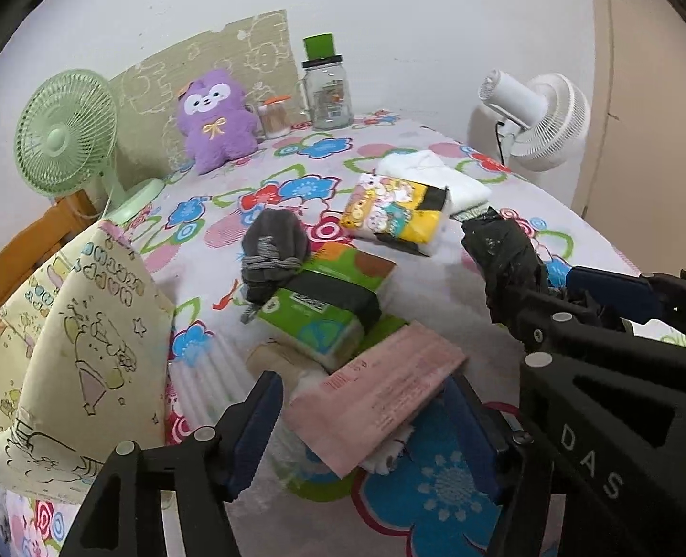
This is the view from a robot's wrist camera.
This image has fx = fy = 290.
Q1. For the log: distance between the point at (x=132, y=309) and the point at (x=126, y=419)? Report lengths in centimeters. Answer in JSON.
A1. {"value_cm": 7}

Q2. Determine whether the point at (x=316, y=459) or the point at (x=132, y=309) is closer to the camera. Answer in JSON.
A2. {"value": "point at (x=316, y=459)"}

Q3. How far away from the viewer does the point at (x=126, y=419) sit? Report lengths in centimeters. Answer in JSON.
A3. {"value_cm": 10}

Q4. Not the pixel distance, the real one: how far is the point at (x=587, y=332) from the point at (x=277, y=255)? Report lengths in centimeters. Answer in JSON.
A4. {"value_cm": 16}

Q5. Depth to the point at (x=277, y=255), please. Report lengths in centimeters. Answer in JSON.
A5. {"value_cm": 17}

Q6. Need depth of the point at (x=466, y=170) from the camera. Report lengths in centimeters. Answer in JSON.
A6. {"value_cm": 30}

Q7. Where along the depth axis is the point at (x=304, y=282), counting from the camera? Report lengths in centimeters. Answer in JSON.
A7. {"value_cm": 17}

